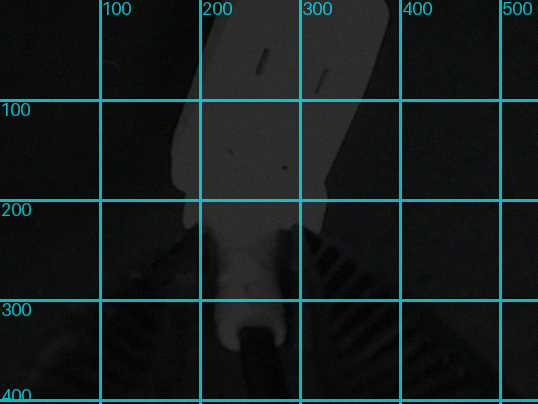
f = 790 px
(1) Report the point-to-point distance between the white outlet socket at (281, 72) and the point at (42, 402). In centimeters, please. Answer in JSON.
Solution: {"value_cm": 7}
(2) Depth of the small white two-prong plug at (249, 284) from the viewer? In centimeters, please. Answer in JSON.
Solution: {"value_cm": 13}
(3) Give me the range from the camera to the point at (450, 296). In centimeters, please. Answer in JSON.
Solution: {"value_cm": 20}
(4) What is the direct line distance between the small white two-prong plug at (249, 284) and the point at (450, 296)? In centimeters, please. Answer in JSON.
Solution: {"value_cm": 9}
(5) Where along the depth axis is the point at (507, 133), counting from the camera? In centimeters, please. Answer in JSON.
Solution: {"value_cm": 18}
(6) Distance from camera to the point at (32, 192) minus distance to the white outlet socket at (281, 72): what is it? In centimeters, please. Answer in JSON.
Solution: {"value_cm": 3}
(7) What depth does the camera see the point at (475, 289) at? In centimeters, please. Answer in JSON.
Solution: {"value_cm": 20}
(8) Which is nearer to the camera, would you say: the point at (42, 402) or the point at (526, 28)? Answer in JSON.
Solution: {"value": "point at (42, 402)"}
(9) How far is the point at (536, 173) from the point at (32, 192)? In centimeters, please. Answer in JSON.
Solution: {"value_cm": 11}
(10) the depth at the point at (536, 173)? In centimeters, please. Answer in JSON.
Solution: {"value_cm": 18}
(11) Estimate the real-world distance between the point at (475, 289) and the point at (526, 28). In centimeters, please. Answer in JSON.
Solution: {"value_cm": 7}
